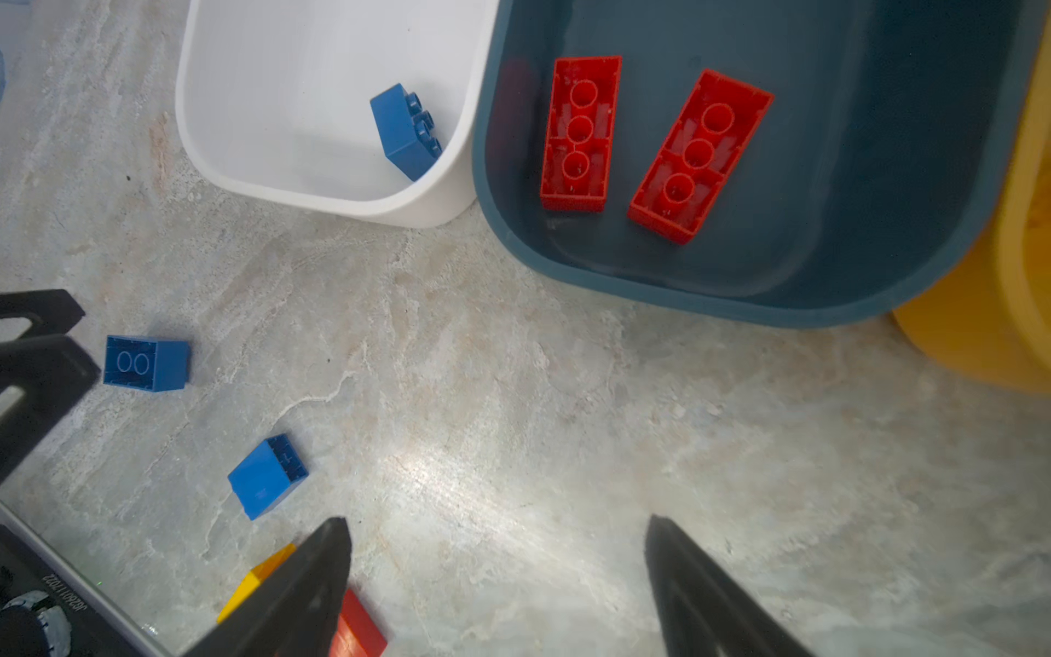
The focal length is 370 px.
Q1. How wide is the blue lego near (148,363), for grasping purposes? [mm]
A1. 33 mm

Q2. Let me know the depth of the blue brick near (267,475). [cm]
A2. 22.6 cm

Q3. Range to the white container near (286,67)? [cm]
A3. 23.4 cm

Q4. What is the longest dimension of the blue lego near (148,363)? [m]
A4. 0.054 m

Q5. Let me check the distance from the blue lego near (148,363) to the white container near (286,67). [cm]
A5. 20.4 cm

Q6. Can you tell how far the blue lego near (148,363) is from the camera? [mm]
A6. 245 mm

